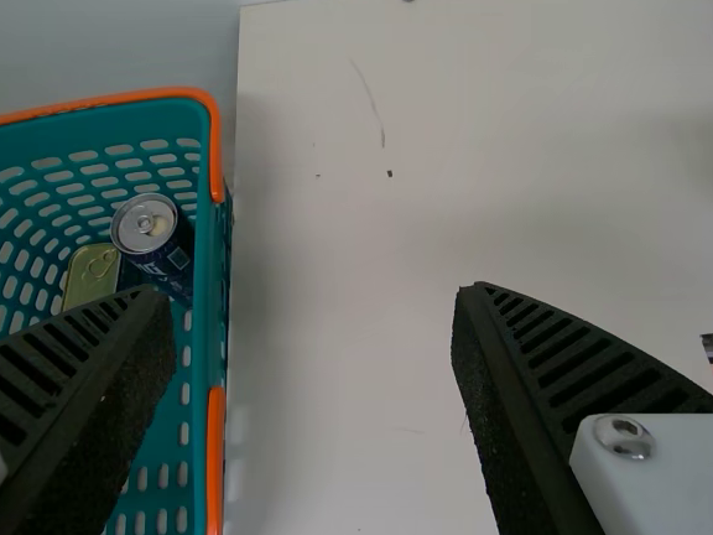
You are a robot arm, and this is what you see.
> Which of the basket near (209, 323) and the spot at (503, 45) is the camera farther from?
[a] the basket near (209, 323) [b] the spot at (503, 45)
b
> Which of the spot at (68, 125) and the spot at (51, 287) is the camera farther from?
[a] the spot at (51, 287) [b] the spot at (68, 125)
a
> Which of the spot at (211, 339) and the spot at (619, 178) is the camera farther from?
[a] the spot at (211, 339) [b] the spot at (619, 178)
b
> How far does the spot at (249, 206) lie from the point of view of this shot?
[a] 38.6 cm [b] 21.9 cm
a
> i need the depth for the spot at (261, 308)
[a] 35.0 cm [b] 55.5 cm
a
